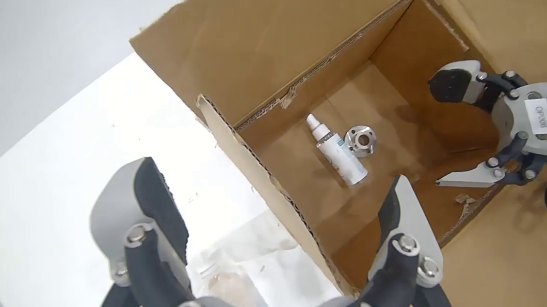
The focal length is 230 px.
The box at pixel (327, 23) is staying where it is; to get the spray bottle there, must it go farther from the camera or closer to it? closer
Is the spray bottle down or up from the box at pixel (327, 23) as it appears in the image? down
I'm curious, is the spray bottle wider than 8 centimeters? no
